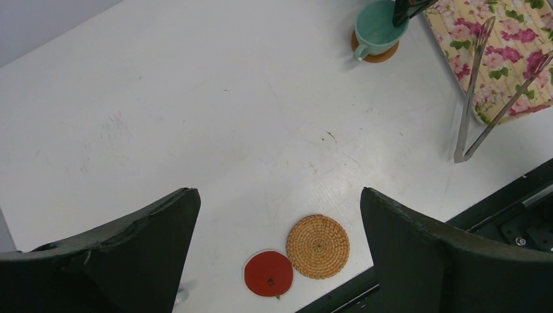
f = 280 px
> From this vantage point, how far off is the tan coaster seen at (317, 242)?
48.7 cm or so.
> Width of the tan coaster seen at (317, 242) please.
Something like 10.7 cm.
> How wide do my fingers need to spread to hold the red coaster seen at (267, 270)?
About 8.6 cm.
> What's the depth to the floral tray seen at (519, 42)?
Maybe 52.0 cm.
